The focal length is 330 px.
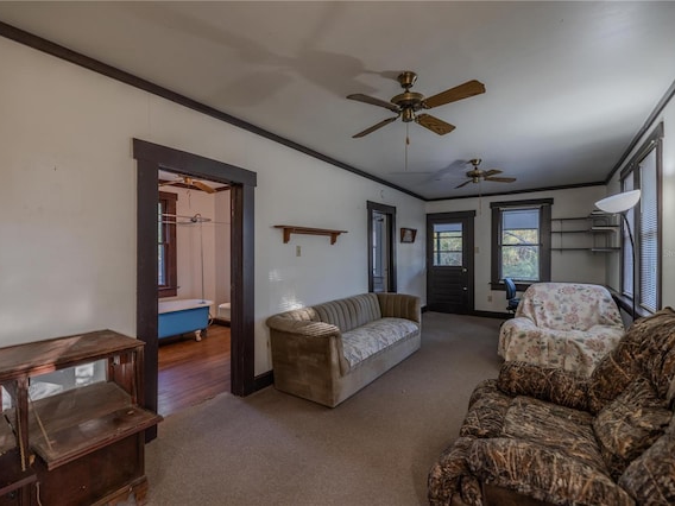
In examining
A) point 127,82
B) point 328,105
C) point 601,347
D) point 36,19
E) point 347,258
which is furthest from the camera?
point 347,258

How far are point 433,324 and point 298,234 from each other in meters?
3.60

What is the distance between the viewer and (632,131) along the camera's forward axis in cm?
357

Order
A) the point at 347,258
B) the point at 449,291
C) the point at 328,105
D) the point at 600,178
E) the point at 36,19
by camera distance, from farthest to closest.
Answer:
1. the point at 449,291
2. the point at 600,178
3. the point at 347,258
4. the point at 328,105
5. the point at 36,19

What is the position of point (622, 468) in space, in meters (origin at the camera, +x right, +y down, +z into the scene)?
(1.11, 0.84, 1.35)

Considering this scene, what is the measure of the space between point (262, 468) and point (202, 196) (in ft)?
17.4

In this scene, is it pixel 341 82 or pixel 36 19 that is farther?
pixel 341 82

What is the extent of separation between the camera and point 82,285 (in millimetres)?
2070

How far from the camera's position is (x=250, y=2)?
1654mm

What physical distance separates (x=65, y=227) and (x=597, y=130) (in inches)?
186

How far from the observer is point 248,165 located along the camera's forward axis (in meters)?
3.22

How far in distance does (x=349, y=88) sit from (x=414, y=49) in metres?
0.59

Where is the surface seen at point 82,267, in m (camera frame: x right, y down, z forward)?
(-1.63, 0.09, 2.07)

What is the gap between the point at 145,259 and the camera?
2382mm

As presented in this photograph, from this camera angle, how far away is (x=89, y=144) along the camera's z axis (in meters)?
2.11

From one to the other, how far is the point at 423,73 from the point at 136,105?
6.74ft

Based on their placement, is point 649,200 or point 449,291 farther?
point 449,291

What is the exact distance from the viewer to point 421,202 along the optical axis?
7377 millimetres

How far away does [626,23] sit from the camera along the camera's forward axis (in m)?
1.87

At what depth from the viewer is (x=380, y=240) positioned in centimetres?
615

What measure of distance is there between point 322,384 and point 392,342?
1.21 metres

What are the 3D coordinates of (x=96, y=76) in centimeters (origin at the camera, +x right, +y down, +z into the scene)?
(-159, -117, 215)

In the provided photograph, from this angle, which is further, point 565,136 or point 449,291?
point 449,291
